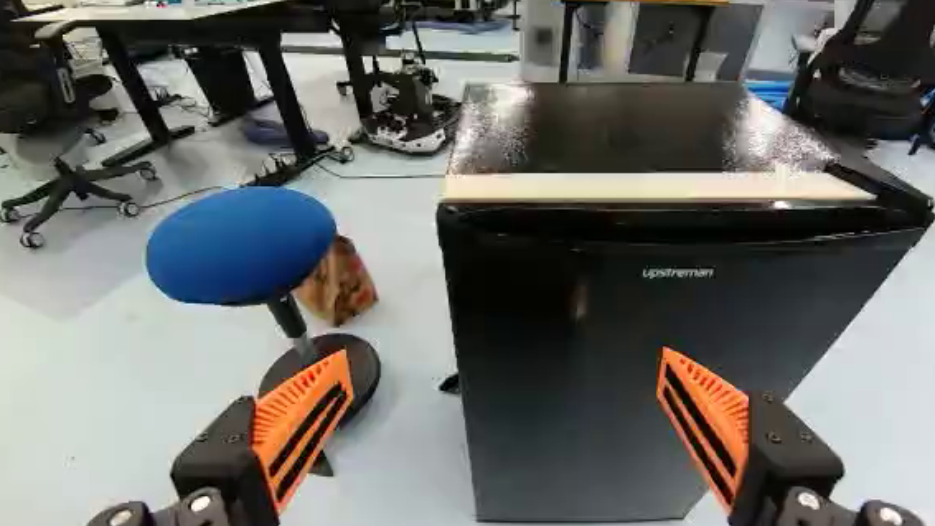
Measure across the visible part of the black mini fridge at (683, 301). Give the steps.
Actual size ≈ 45.1 cm
Edges: (449, 301), (868, 301)
Size in the image = 868 - 449 = 419 px
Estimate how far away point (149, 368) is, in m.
1.168
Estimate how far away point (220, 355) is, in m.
1.207
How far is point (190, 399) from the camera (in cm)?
109.0
